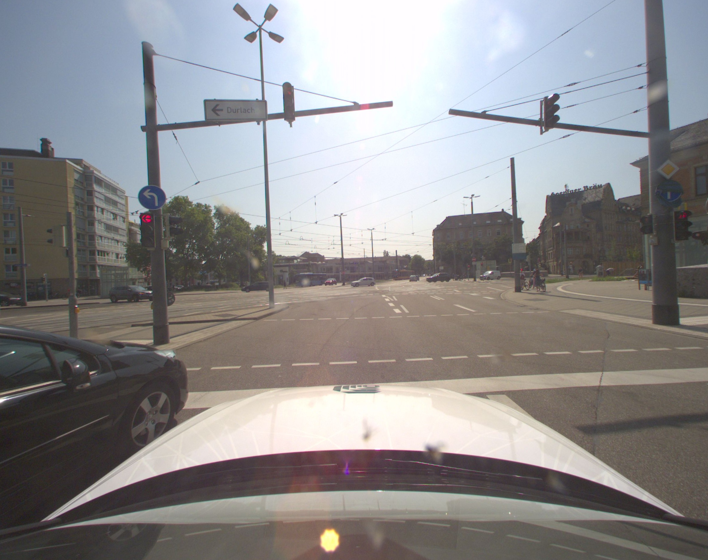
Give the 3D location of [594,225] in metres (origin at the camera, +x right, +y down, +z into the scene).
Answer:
(67.32, -15.10, 80.03)

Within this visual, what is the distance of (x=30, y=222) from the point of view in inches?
1793

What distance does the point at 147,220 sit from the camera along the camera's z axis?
2330 inches

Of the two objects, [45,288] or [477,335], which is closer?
[477,335]

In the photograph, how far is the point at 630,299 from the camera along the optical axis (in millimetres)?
13127

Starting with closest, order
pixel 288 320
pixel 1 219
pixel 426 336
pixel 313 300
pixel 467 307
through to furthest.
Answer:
1. pixel 426 336
2. pixel 288 320
3. pixel 467 307
4. pixel 313 300
5. pixel 1 219

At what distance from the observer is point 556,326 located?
8468mm

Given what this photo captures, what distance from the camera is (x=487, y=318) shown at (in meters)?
10.5

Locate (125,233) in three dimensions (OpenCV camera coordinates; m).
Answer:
(-53.14, -10.60, 65.61)

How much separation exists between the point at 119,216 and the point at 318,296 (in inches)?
2416

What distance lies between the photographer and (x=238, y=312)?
12.6 m

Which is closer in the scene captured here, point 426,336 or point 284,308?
point 426,336

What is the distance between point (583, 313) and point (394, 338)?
865 cm

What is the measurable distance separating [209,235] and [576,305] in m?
62.4

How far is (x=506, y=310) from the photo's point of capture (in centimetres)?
1238

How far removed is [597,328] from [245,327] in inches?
410

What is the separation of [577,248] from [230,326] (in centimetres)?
9411

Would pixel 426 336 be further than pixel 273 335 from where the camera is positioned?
No

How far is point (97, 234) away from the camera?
52.5 m

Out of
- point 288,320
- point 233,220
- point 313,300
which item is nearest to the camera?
point 288,320

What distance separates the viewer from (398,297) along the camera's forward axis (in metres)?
20.6

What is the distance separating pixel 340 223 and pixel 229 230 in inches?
1075

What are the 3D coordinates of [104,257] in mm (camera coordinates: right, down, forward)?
(-48314, -4259, 54575)
